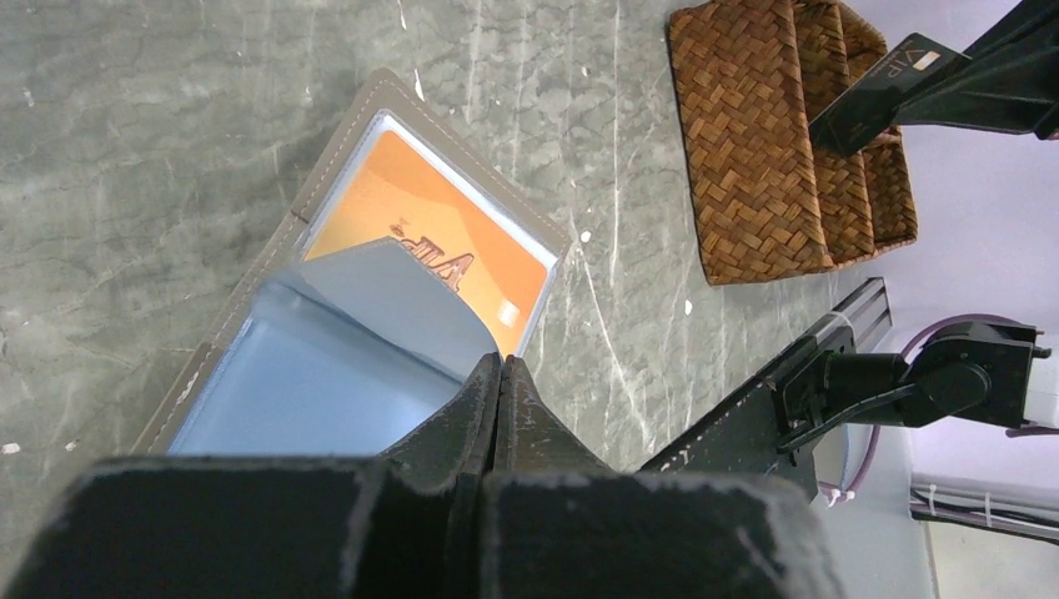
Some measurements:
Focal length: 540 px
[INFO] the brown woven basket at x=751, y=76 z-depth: 329 mm
